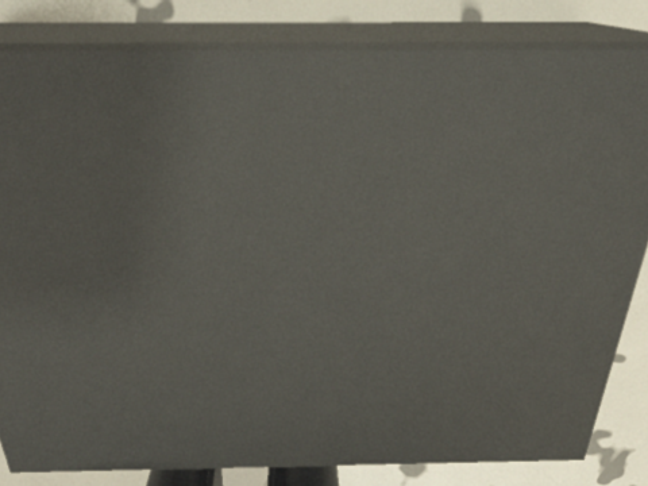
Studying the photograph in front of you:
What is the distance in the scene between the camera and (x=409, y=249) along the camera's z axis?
76mm

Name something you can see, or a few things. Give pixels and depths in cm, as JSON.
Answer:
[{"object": "box", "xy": [292, 231], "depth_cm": 7.4}]

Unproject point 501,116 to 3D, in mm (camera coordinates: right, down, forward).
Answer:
(21, -15, 68)

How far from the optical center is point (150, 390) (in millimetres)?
84

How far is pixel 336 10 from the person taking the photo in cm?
9.1

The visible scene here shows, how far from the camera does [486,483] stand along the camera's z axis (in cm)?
14.1

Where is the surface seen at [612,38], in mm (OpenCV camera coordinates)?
(35, -25, 69)

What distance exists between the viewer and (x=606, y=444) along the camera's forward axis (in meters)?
0.14

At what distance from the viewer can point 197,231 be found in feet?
0.24

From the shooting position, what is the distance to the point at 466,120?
0.07 m

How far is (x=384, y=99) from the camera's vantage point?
0.219 feet
